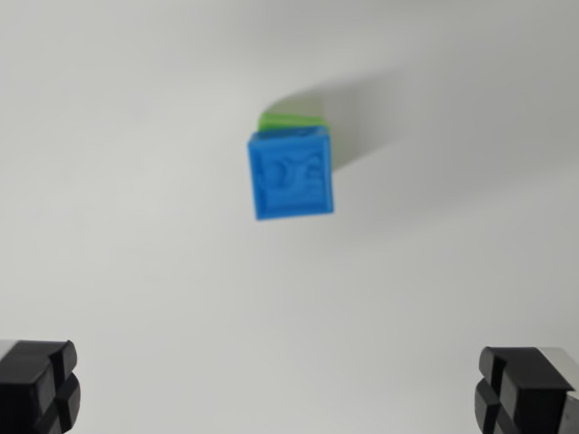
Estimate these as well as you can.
Is point <274, 361> further back in the scene than point <329, 120>? (Y/N) Y
How far apart are point <33, 237> and point <433, 284> in real space, point to point? 366 mm
Determine whether point <433, 284> is located at a distance greater than 230 mm from the camera. (Y/N) Y
Could you estimate how far point <197, 56> is from the camera? 411 mm
